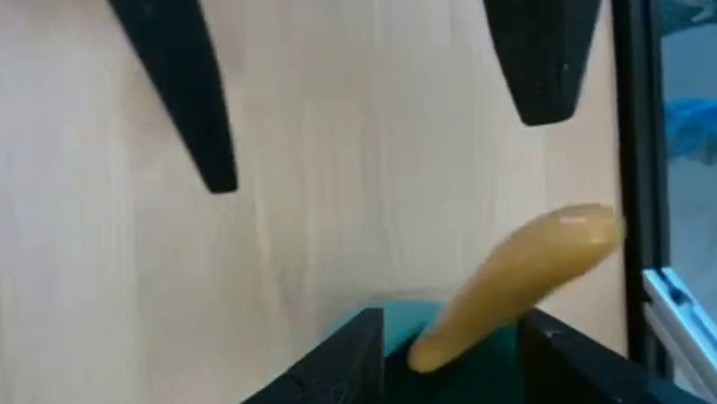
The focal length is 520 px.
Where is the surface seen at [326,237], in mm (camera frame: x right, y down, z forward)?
(-14, 17, 244)

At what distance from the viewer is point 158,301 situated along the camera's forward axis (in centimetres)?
22.3

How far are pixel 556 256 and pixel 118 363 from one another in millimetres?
198

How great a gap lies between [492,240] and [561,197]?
5.0cm

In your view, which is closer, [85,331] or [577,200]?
[85,331]

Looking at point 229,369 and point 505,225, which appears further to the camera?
point 505,225

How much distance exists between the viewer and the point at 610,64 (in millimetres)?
293

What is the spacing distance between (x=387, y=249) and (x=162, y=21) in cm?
19.3

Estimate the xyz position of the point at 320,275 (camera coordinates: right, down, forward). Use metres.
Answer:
(-0.017, 0.035, 0.242)

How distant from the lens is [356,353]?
80 mm

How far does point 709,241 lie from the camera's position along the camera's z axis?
1.206 meters

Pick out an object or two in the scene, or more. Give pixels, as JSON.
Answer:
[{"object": "spoon handle", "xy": [514, 289]}]

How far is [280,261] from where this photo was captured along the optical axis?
0.780ft

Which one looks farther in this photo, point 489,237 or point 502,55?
point 489,237

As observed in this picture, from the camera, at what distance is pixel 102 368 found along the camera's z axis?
21.7cm

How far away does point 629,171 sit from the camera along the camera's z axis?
0.953 ft

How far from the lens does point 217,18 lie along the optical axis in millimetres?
236

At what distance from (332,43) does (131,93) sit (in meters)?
0.091
